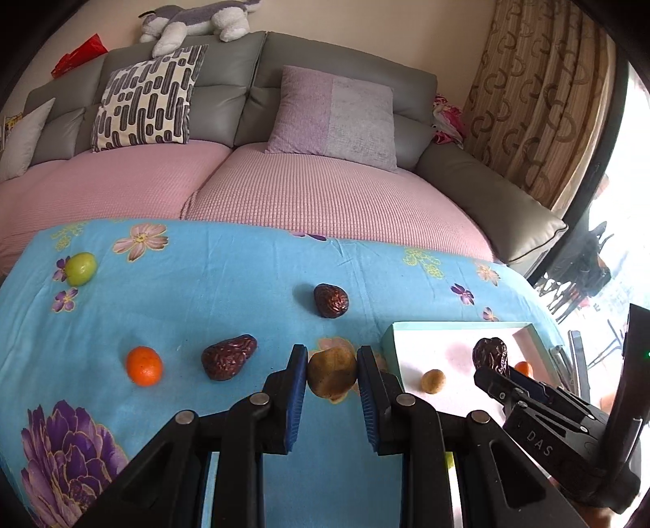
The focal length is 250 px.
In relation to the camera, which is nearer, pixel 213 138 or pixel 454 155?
pixel 213 138

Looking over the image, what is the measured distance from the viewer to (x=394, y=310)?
30.2cm

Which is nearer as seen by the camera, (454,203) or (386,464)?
(386,464)

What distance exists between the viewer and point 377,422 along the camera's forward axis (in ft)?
0.23

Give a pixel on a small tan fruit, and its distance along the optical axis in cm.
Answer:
(434, 381), 21.5 cm

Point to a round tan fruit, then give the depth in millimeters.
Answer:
(330, 375), 107 millimeters

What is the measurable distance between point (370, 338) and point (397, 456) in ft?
0.43

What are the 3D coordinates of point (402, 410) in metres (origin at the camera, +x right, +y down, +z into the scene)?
(0.023, 0.040, 0.070)

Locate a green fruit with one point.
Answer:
(81,267)

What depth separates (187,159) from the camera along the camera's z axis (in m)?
0.52

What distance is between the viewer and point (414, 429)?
0.06 meters

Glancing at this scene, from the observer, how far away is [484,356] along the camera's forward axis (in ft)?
0.58

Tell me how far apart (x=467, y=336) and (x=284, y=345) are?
23.3 cm

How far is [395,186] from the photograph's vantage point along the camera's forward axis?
606mm

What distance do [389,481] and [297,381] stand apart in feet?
0.51

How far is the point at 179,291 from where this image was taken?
0.24 metres

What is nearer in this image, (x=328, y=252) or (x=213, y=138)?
(x=328, y=252)

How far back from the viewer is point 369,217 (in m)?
0.46

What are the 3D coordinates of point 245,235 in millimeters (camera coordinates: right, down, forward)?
(-115, -71, 326)

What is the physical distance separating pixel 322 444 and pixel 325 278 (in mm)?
195

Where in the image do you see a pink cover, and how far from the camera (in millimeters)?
[325, 191], 482 millimeters

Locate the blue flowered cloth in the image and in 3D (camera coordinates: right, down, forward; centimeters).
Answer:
[227,284], at (-11.4, -0.2, 26.3)
